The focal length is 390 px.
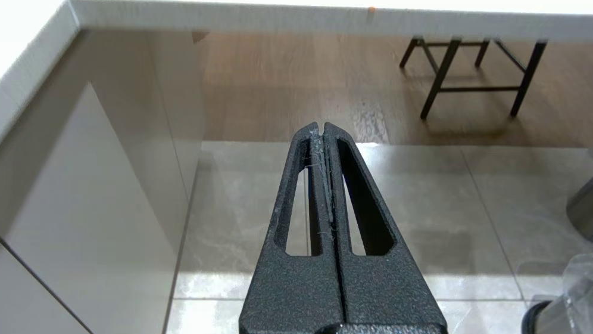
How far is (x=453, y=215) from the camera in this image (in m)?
1.317

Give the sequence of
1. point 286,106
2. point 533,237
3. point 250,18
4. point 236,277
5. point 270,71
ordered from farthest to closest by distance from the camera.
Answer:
point 270,71, point 286,106, point 533,237, point 236,277, point 250,18

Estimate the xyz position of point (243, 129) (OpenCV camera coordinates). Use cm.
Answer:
(-21.5, -14.8, 154.9)

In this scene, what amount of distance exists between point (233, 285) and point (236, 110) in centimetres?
78.3

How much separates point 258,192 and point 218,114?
0.452m

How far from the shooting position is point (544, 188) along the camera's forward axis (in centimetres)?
141.6

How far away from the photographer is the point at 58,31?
0.397 meters

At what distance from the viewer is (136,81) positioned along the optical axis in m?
0.676

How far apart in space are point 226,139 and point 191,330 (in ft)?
2.384

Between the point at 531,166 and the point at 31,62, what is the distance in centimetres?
162.6

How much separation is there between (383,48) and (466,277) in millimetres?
1296

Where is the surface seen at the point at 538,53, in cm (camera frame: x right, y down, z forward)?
(93.6, -43.7, 149.1)

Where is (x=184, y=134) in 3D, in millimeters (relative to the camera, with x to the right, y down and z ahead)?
(-316, -90, 1075)

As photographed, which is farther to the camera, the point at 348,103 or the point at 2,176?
the point at 348,103

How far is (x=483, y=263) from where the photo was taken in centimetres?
120.1

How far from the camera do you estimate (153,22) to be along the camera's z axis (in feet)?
1.461

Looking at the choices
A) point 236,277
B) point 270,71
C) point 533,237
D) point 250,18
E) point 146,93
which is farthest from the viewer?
point 270,71

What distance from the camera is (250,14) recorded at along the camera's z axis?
0.438 m

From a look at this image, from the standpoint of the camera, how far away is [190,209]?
1277mm

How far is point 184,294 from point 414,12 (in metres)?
0.948

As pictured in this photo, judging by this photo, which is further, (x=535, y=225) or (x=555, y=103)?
(x=555, y=103)

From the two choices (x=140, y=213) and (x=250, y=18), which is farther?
(x=140, y=213)

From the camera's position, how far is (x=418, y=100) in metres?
1.743
